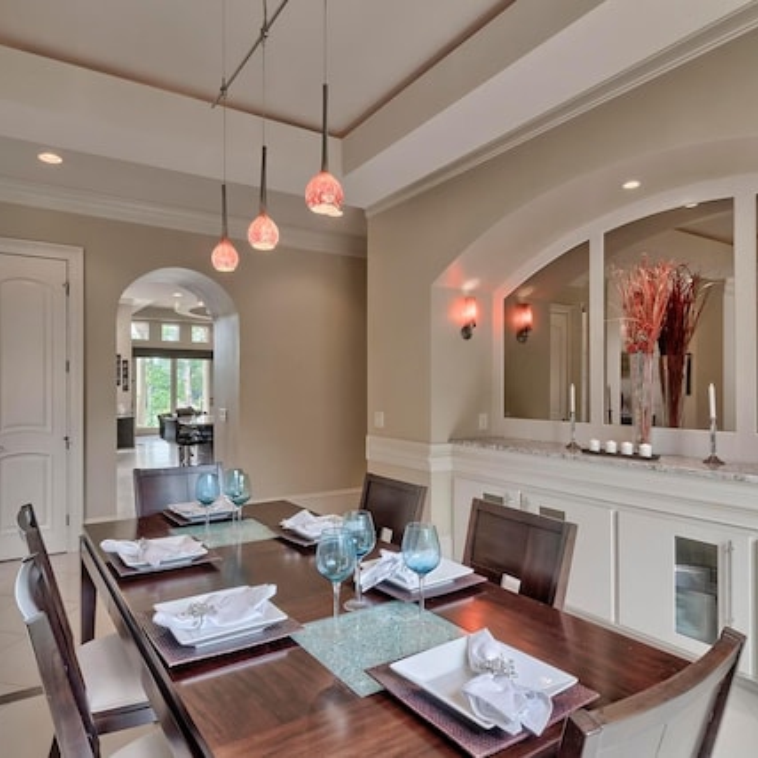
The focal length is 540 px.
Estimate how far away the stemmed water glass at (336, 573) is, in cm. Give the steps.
Edges: (328, 527), (338, 616)
Real size ≈ 22.7 cm
Apparent size = √((338 − 328)² + (616 − 527)²) = 90 px
Distance = focal length × real size / apparent size = 540 × 22.7 / 90 = 136.2 cm
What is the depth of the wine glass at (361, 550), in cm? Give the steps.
Edges: (359, 509), (360, 609)
Real size ≈ 28.8 cm
Apparent size = √((360 − 359)² + (609 − 509)²) = 100 px
Distance = focal length × real size / apparent size = 540 × 28.8 / 100 = 155.5 cm
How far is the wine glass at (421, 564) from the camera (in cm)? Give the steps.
Edges: (421, 521), (421, 609)
Real size ≈ 22.7 cm
Apparent size = 609 − 521 = 88 px
Distance = focal length × real size / apparent size = 540 × 22.7 / 88 = 139.3 cm
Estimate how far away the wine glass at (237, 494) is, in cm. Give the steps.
Edges: (237, 468), (237, 519)
Real size ≈ 21.2 cm
Apparent size = 519 − 468 = 51 px
Distance = focal length × real size / apparent size = 540 × 21.2 / 51 = 224.5 cm
